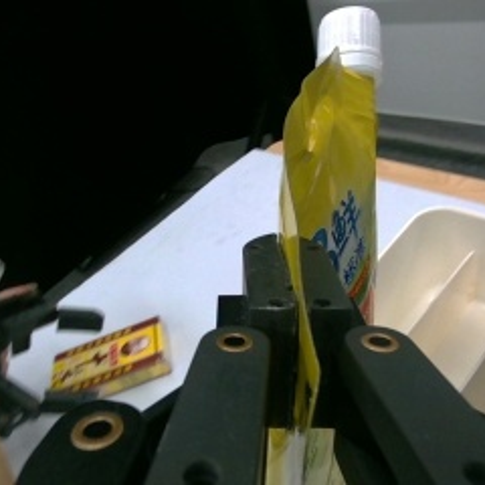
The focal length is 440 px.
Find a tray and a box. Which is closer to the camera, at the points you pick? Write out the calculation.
Tray: pixel (463, 294), depth ≈ 35.3 cm
Box: pixel (110, 358), depth ≈ 43.1 cm
Depths: 35.3 < 43.1
Answer: tray
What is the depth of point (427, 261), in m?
0.365
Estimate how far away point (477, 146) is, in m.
1.463
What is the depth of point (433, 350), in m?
0.348
